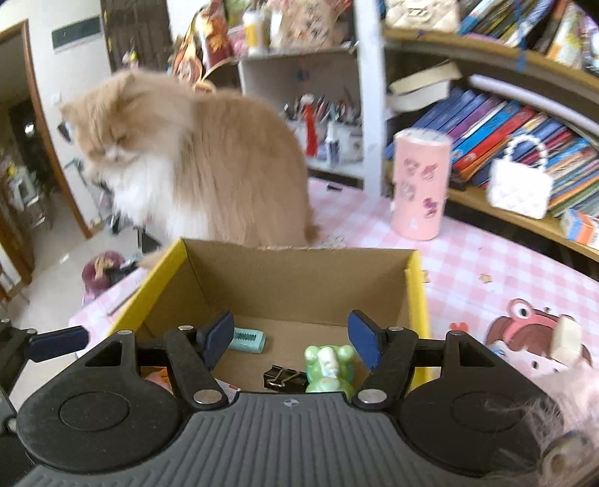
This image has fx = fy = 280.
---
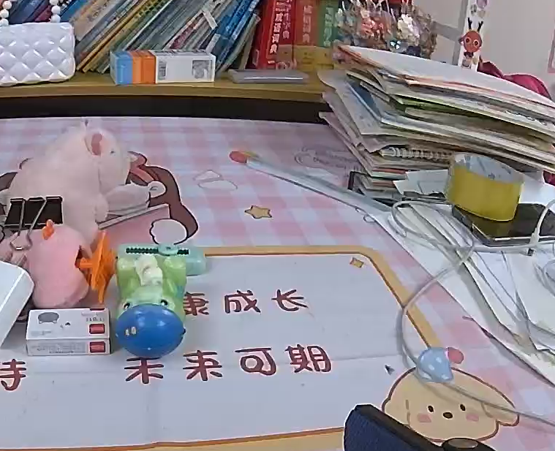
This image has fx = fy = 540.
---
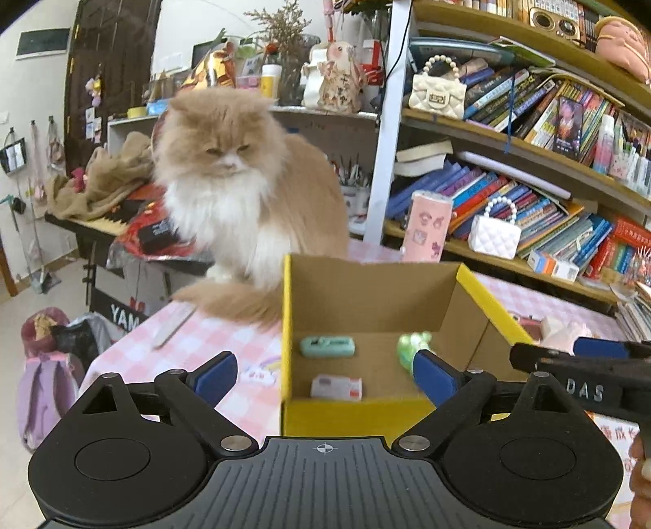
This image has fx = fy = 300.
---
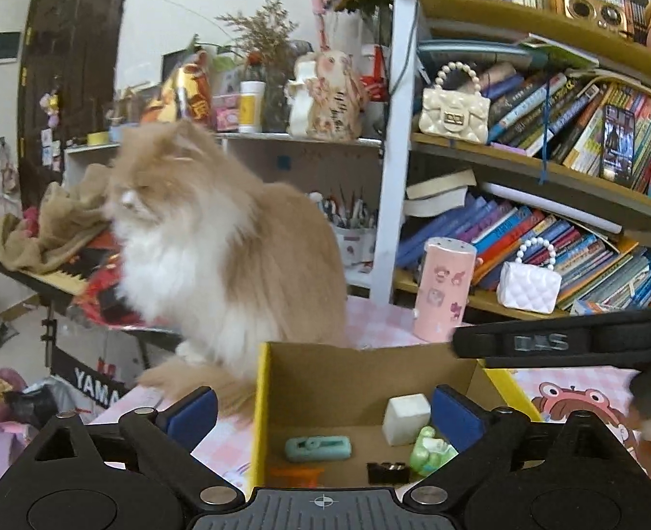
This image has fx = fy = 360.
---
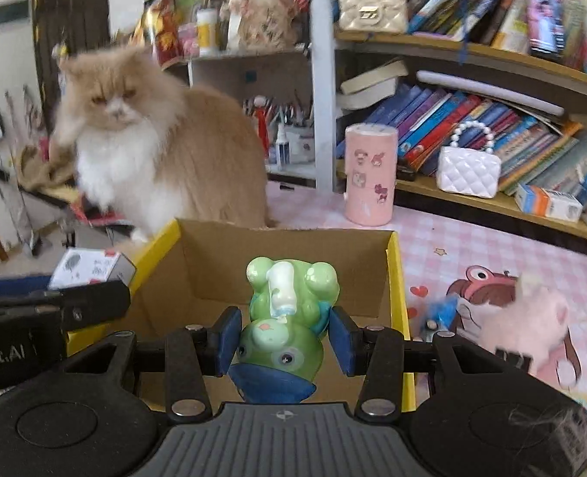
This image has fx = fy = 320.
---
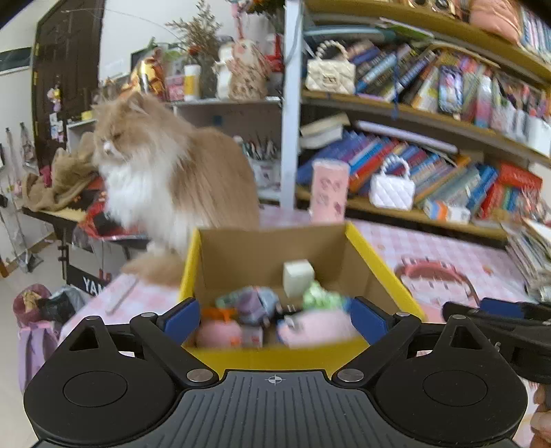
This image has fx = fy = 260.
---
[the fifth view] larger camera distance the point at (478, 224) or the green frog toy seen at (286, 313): The point at (478, 224)
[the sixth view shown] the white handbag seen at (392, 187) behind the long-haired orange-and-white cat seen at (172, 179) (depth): 26.4 centimeters
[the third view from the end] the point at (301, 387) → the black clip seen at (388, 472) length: 12.4 centimeters
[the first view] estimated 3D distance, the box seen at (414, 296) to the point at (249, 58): 73.8 centimeters
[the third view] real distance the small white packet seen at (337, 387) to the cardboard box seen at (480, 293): 20.4 centimeters
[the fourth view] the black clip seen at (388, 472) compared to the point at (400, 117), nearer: The black clip seen at (388, 472)
